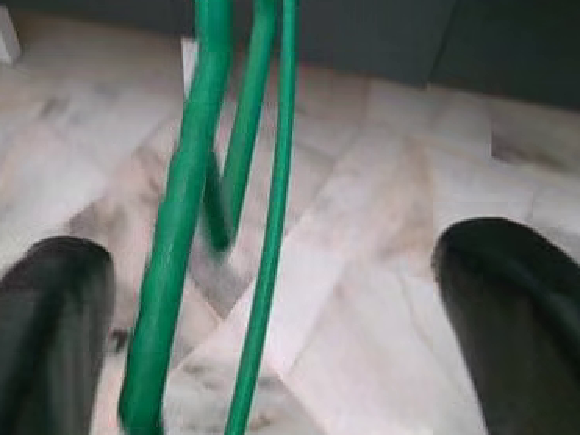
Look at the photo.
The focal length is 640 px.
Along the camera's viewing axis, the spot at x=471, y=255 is 9.3 centimeters out.
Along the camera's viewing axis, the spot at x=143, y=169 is 105.4 centimeters out.
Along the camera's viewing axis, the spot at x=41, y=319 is 7.0 centimeters out.
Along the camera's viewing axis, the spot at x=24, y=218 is 97.7 centimeters out.
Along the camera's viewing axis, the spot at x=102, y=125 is 110.7 centimeters out.
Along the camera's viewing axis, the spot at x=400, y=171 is 109.7 centimeters out.
